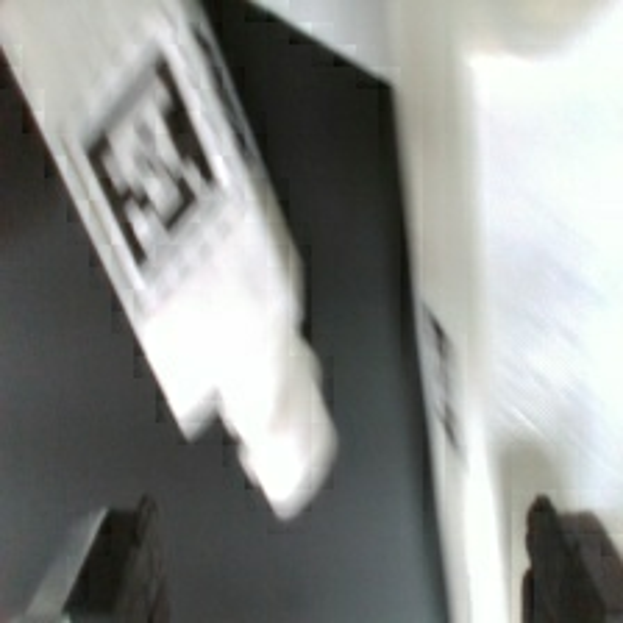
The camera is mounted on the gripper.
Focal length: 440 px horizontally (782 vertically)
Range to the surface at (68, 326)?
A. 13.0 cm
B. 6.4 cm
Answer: A
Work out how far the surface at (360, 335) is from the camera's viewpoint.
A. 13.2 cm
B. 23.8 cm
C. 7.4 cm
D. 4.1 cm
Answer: A
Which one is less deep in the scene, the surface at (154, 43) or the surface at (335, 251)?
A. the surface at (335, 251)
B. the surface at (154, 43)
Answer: B
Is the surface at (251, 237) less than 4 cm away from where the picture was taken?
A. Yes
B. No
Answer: B
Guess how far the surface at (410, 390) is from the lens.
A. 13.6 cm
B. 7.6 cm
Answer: A
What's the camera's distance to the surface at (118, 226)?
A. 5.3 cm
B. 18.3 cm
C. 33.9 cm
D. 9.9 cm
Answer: D
